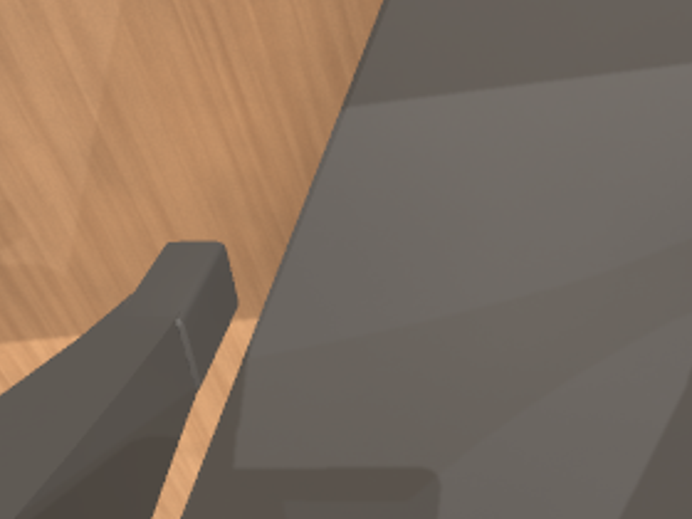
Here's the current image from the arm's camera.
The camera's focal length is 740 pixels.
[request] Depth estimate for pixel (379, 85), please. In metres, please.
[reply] Approx. 0.099 m
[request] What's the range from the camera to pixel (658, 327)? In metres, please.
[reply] Approx. 0.116 m
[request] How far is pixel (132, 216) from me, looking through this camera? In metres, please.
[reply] Approx. 0.221 m
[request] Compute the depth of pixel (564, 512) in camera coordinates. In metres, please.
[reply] Approx. 0.149 m
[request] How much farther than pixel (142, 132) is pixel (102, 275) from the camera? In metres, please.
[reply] Approx. 0.035 m
